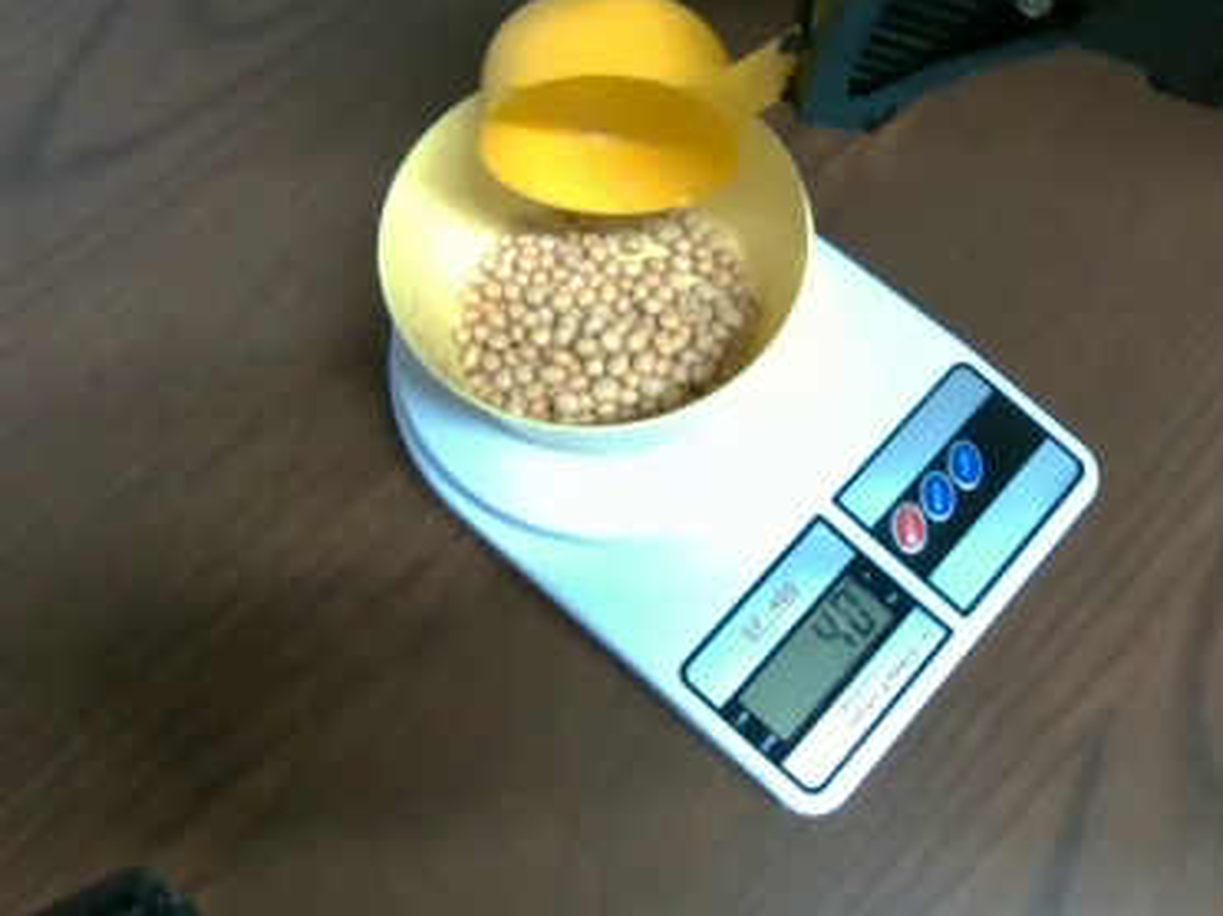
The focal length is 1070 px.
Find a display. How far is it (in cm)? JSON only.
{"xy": [819, 657], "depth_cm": 32.3}
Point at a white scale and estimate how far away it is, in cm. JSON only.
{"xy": [789, 558], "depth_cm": 32.9}
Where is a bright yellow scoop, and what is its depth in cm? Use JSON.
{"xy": [621, 103], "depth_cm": 26.3}
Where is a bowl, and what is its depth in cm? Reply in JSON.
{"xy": [453, 205], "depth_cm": 31.8}
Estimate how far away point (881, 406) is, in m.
0.35
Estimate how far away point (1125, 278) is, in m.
0.39
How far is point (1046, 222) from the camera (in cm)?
39.6
